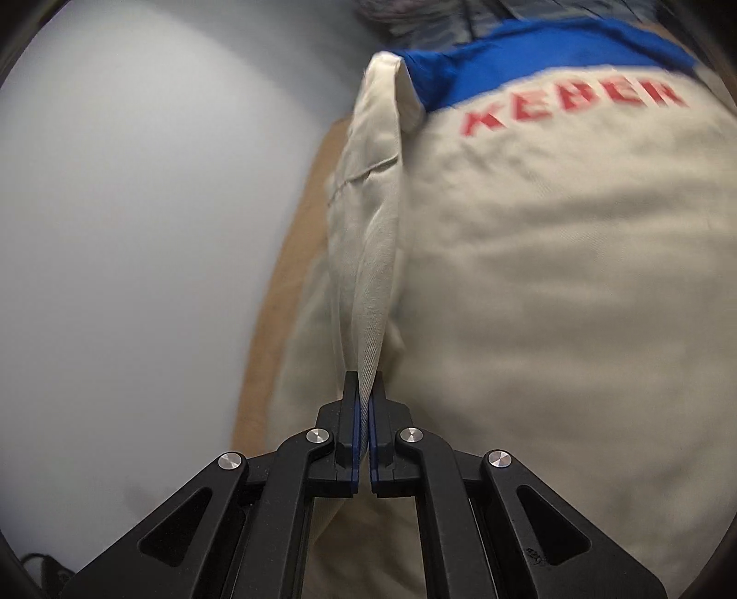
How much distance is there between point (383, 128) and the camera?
16.9cm

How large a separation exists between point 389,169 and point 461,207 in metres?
0.065

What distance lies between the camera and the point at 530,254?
14.4 cm

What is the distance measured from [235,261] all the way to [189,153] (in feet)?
0.620

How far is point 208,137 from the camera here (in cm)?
34.3

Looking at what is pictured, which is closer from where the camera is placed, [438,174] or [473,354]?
[473,354]

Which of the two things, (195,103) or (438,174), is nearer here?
(438,174)

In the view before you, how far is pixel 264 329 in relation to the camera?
13.82 inches

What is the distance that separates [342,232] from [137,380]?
313 millimetres

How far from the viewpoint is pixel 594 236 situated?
0.383 feet

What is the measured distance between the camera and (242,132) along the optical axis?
0.388 m

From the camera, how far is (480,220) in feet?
0.574

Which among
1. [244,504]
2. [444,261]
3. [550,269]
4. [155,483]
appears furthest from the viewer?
[155,483]

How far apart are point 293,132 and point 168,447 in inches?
22.70

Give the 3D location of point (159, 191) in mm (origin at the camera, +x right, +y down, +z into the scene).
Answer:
(-274, -161, 294)

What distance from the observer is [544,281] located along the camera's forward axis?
0.134m

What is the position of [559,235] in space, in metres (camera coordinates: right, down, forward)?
(0.117, -0.043, 0.133)
